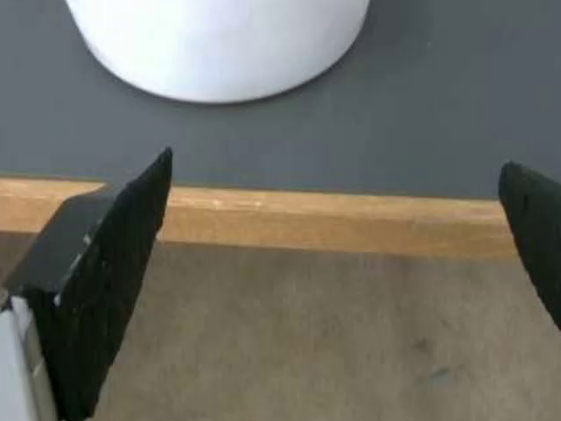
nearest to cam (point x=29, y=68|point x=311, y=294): point x=29, y=68
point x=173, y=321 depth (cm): 106.1
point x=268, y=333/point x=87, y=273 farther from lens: point x=268, y=333
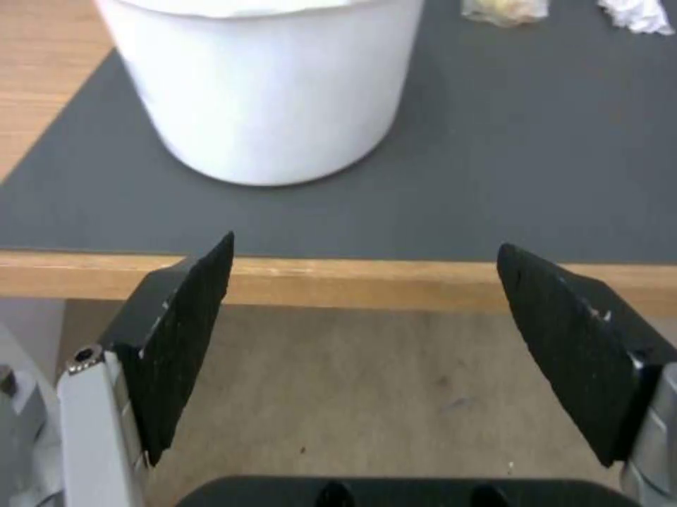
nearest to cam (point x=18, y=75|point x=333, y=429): point x=18, y=75
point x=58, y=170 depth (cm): 21.6
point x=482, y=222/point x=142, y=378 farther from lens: point x=482, y=222
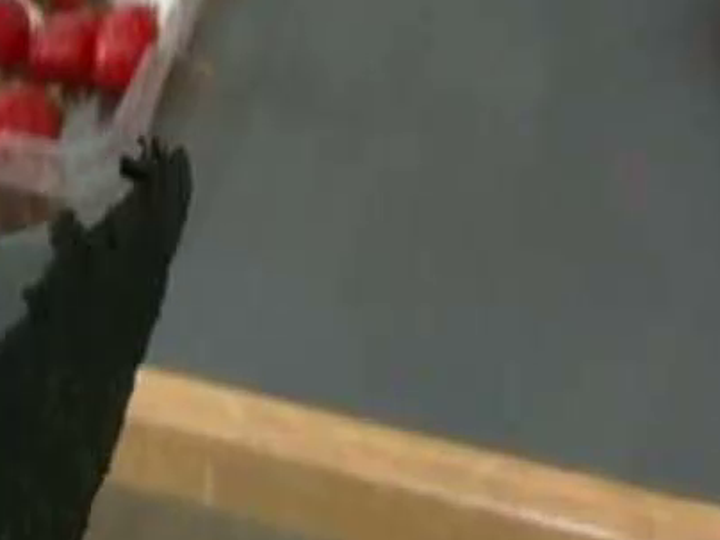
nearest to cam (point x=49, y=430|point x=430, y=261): point x=49, y=430
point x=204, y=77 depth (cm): 35.7
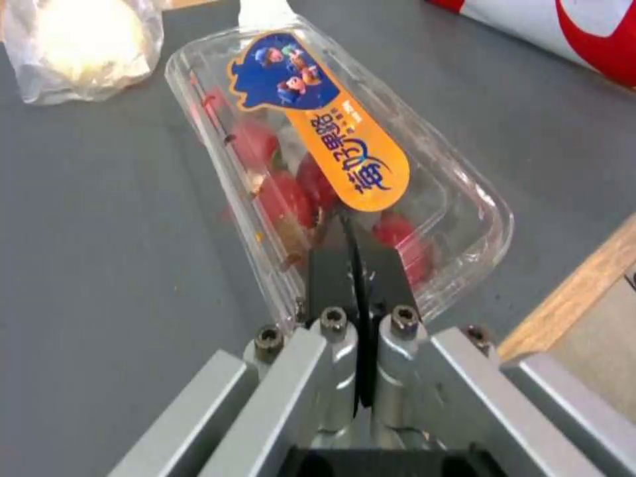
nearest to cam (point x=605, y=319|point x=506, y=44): point x=605, y=319
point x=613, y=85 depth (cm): 28.5
